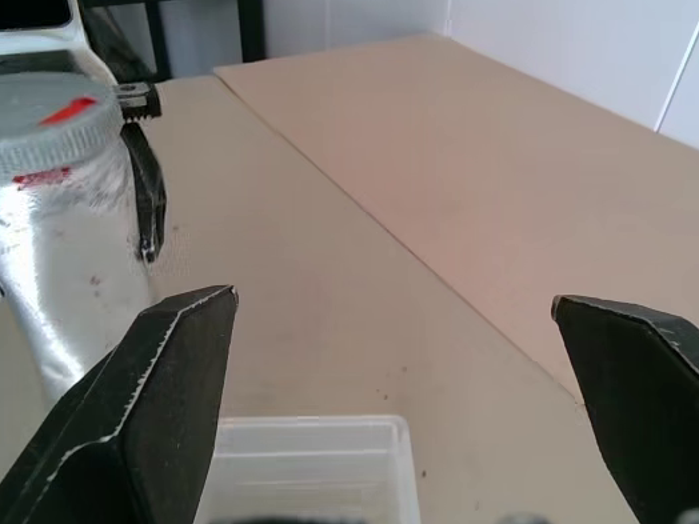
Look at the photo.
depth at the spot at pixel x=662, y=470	7.2 cm
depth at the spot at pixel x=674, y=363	6.9 cm
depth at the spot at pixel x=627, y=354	7.9 cm
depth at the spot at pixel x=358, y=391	31.6 cm
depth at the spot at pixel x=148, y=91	19.3 cm
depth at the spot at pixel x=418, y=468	27.3 cm
